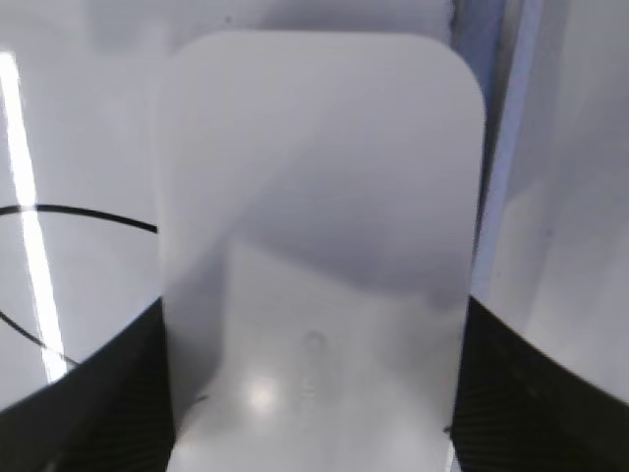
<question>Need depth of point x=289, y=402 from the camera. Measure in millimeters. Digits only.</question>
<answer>100</answer>
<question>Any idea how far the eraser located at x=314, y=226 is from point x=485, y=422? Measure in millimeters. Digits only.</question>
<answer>48</answer>
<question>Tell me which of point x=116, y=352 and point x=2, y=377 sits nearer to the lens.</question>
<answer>point x=116, y=352</answer>
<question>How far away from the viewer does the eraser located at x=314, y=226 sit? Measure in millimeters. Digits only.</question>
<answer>91</answer>
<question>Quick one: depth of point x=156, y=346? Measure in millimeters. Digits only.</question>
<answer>92</answer>
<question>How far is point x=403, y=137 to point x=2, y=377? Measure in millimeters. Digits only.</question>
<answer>145</answer>
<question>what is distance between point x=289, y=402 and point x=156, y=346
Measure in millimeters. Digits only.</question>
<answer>29</answer>
